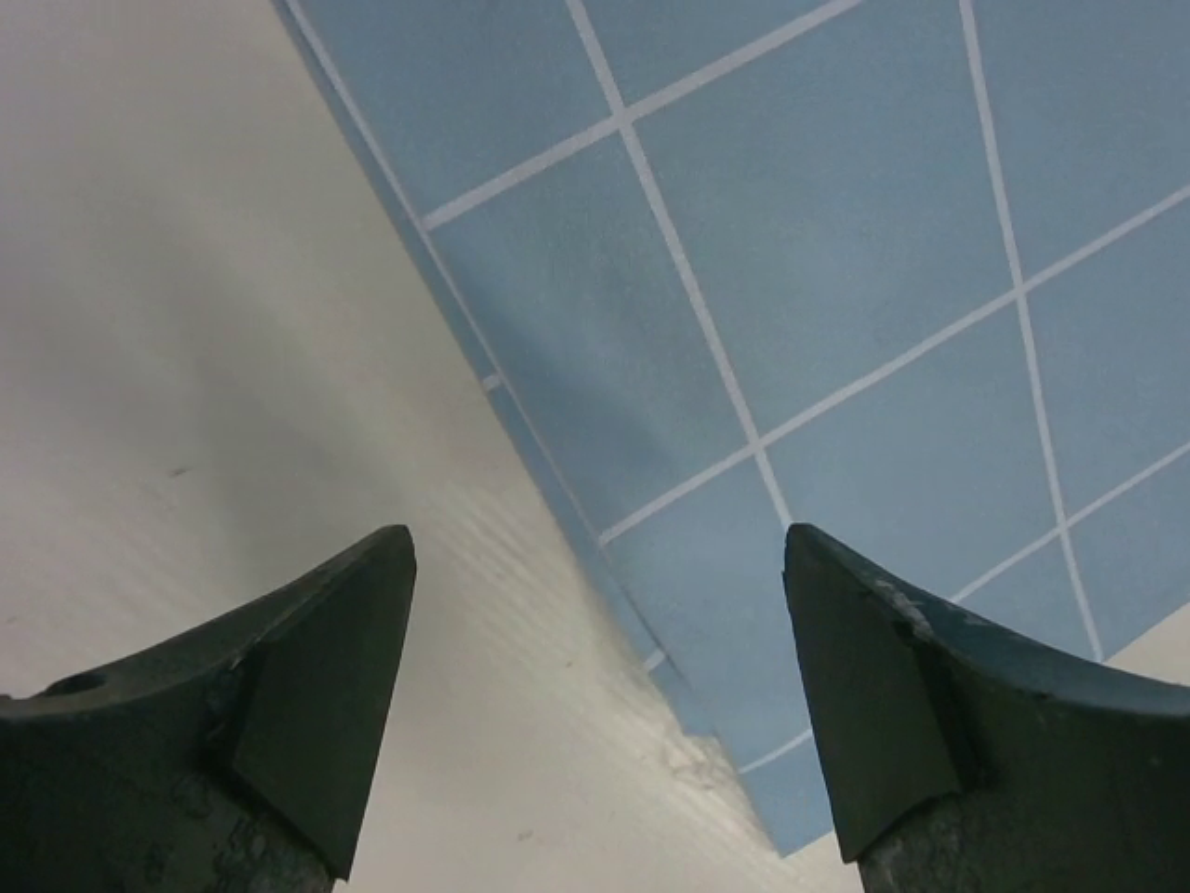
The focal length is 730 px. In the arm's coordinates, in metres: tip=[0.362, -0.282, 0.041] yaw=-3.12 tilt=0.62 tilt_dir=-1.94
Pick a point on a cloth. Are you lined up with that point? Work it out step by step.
Cloth: at (837, 279)
Going straight down, the gripper lands at: (568, 497)
Gap right in the picture ≈ 0.065 m
Gap up in the picture ≈ 0.049 m
Picture right, in the arm's axes = (cos(yaw), sin(yaw)) = (cos(-3.12), sin(-3.12)) = (-1.000, -0.022)
Picture up, in the arm's axes = (-sin(yaw), cos(yaw)) = (0.022, -1.000)
Move = gap right × picture right + gap up × picture up = 0.065 × (-1.000, -0.022) + 0.049 × (0.022, -1.000) = (-0.064, -0.050) m
New position = tip + move = (0.362, -0.282) + (-0.064, -0.050) = (0.298, -0.332) m
Length of the move = √((-0.064)² + (-0.050)²) = 0.081 m
Lined up (within 0.02 m)? 0.081 ≥ 0.02, so no
